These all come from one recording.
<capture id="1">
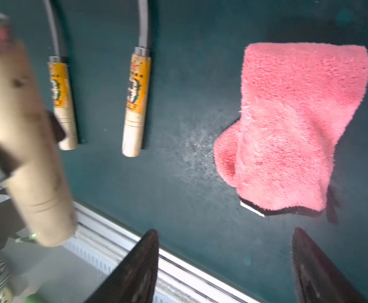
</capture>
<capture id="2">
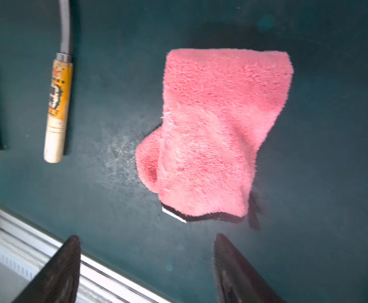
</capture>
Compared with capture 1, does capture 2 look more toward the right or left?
right
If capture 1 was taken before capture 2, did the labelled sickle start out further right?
yes
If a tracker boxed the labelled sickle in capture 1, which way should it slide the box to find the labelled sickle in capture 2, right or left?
left
